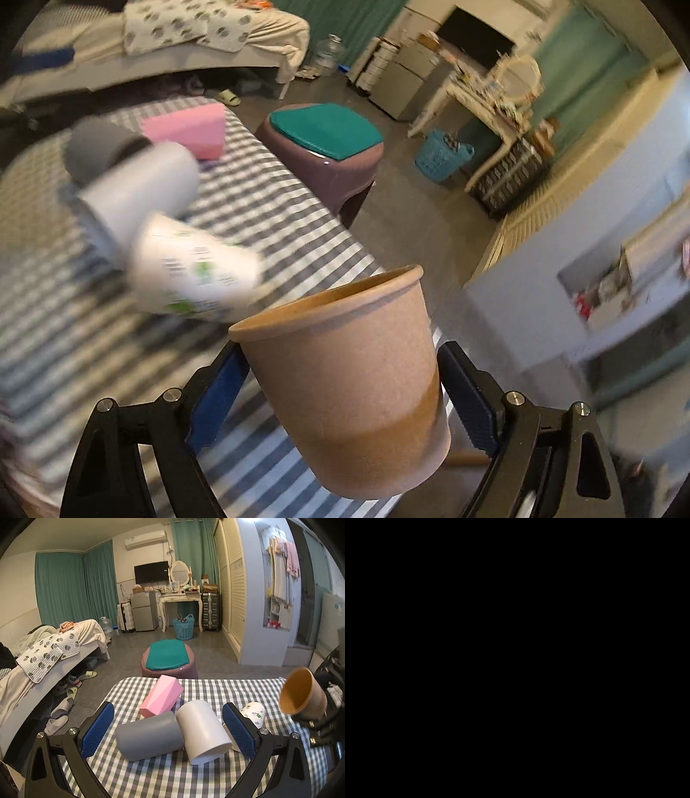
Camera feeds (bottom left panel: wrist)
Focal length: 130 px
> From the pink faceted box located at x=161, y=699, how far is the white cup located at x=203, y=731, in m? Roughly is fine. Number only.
0.11
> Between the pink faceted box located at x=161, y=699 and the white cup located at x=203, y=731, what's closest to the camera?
white cup
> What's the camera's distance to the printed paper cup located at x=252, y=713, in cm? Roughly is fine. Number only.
18
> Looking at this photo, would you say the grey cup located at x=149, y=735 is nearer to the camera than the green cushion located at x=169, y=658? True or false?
true
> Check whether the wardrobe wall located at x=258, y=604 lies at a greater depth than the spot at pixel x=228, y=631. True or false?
false
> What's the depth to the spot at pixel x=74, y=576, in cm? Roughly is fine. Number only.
209
